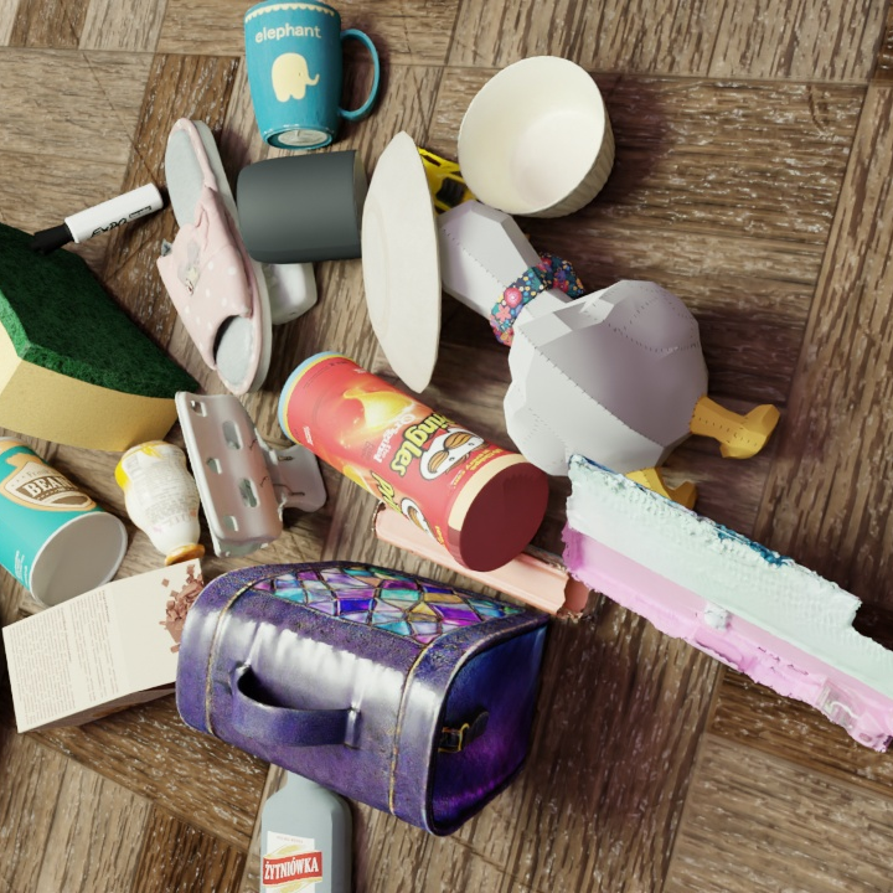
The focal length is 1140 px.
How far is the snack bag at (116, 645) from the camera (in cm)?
99.1
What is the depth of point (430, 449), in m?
0.792
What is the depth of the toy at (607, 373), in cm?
75.1
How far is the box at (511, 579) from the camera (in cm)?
83.8
